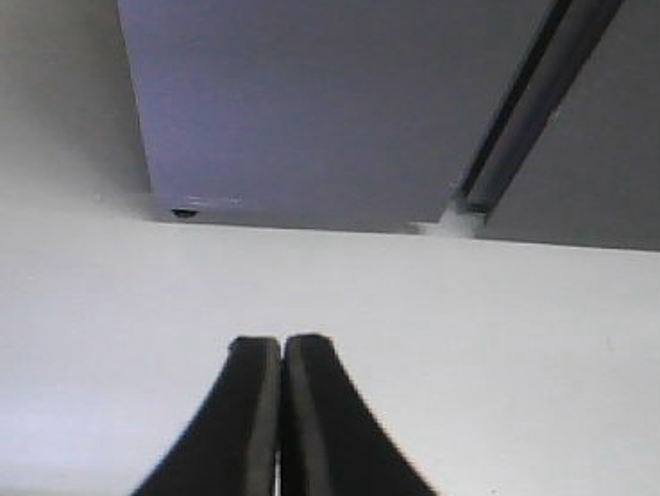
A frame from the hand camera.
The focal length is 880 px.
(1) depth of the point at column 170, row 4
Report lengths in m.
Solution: roughly 0.719 m
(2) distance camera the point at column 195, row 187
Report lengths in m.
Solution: roughly 1.016 m
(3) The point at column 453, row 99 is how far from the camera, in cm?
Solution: roughly 83.7 cm
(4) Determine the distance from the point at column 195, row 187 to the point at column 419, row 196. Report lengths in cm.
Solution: roughly 26.1 cm
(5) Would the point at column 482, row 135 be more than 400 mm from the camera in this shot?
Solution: yes
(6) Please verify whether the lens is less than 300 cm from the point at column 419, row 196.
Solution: yes
